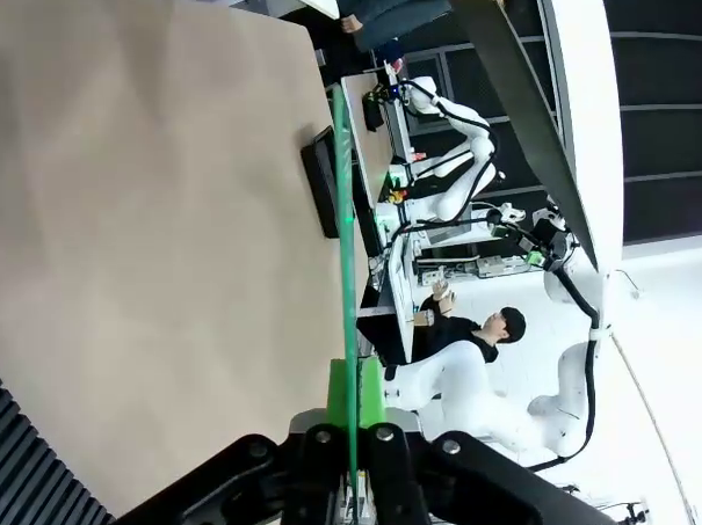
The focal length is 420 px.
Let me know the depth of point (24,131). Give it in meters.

0.186

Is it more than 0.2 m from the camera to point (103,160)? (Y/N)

Y

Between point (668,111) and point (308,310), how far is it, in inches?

164.5

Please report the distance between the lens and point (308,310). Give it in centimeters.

59.5

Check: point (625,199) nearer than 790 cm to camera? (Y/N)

Y

